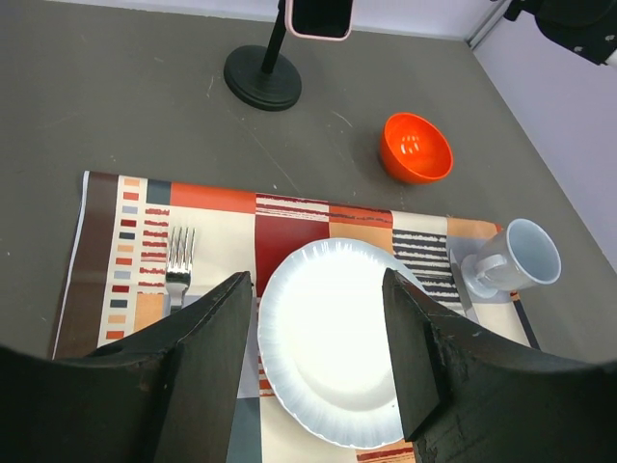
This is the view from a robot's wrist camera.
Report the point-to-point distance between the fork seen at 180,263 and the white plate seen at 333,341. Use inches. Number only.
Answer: 7.0
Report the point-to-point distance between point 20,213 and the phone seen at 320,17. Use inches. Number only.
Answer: 13.4
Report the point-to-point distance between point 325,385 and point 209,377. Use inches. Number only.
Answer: 11.7
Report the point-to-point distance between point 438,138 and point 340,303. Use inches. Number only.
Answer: 11.8
